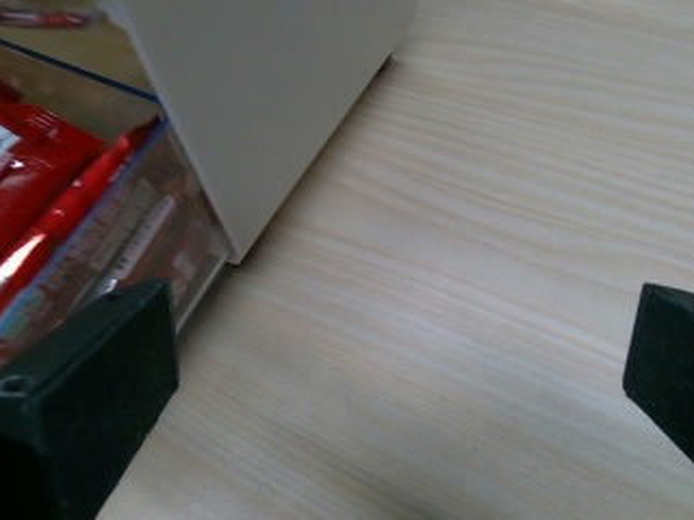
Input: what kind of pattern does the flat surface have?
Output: it has a light wood grain pattern with soft streaks running across it.
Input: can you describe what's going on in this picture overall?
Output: two dark gripper jaws are open above a pale wooden-looking surface, with nothing between them. on the left there's a clear-fronted compartment holding shiny red packets, next to a plain light grey panel.
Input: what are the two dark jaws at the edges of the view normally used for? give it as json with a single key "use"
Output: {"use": "gripping and holding objects"}
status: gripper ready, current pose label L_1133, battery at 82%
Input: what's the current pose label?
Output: L_1133
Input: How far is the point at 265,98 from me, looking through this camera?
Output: 0.14 m
